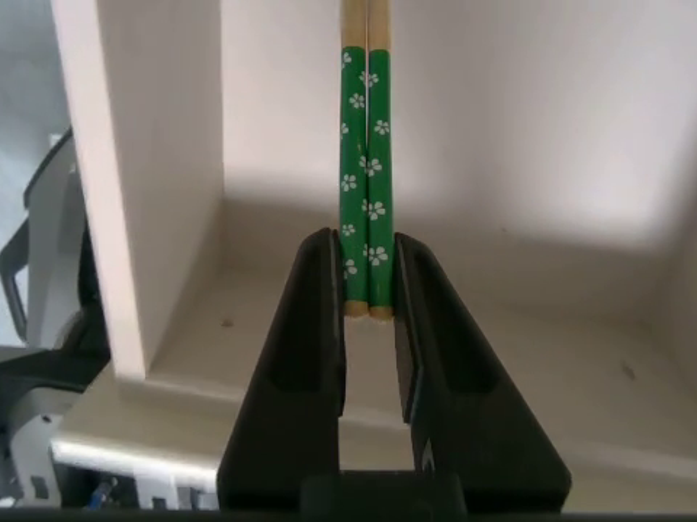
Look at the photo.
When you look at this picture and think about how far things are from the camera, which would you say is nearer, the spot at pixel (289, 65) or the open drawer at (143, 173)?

the open drawer at (143, 173)

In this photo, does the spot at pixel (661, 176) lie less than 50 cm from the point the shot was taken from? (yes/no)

yes

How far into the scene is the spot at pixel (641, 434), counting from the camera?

about 25.9 cm

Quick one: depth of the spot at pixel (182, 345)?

about 27.9 cm

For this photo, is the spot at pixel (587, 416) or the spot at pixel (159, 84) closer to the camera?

the spot at pixel (159, 84)

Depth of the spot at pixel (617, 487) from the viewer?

about 24.2 cm

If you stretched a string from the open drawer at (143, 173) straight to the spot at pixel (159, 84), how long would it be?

about 4.1 cm

